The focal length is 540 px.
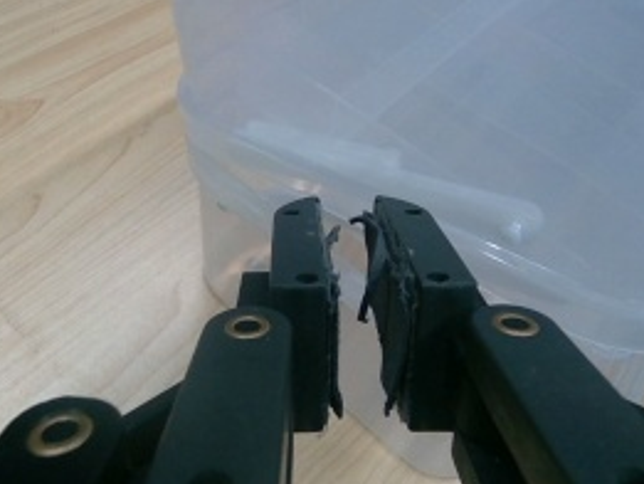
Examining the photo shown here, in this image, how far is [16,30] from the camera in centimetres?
36.4

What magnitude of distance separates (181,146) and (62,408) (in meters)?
0.286

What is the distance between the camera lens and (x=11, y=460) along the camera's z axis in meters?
0.055

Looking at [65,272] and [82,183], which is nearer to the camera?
[65,272]

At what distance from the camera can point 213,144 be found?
196 mm

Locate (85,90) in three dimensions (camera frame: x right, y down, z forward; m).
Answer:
(-0.154, -0.098, 0.344)

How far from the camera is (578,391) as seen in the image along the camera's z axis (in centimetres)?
6.3

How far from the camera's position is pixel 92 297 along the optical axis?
0.266m

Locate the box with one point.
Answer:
[549, 114]

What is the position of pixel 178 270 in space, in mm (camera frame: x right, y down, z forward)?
(-76, 15, 283)

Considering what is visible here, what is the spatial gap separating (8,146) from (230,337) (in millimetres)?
299

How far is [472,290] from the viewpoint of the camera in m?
0.084

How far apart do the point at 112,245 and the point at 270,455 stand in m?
0.254

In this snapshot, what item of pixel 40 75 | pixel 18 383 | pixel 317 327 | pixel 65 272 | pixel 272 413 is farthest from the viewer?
pixel 40 75

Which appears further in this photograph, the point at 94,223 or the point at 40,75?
the point at 40,75

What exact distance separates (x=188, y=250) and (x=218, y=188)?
98 millimetres

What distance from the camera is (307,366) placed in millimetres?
85

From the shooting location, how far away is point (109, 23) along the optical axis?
0.385 m
